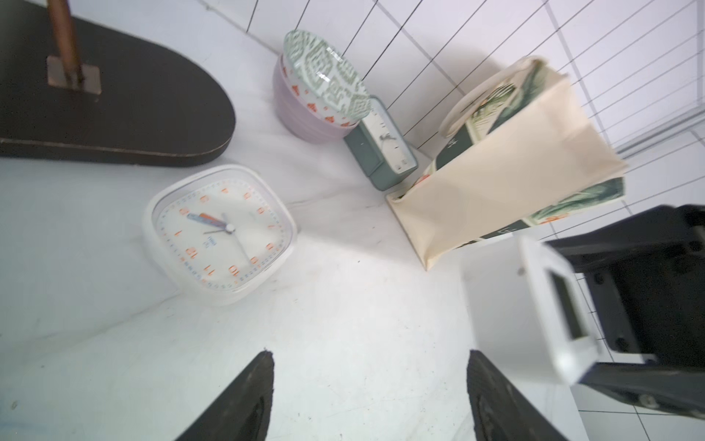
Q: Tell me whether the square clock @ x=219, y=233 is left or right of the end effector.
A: Left.
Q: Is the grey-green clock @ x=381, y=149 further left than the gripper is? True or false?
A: False.
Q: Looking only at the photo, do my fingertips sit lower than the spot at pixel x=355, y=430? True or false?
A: False.
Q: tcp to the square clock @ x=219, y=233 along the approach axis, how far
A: 102 mm.
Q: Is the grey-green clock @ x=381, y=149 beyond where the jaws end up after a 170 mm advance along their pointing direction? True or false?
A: True.
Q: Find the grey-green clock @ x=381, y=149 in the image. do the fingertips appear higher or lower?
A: Lower.
